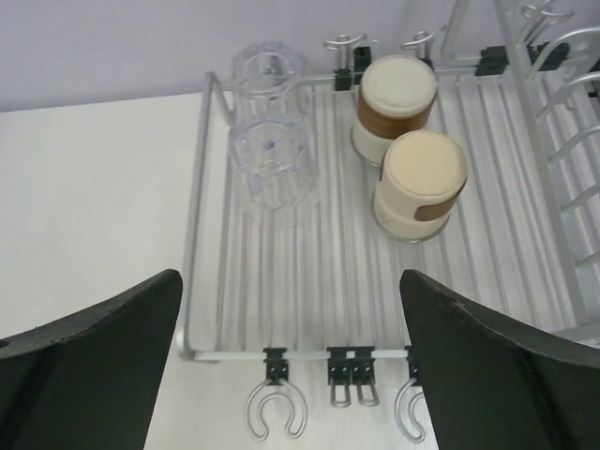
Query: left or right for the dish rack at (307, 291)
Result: right
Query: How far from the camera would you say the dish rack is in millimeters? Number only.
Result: 389
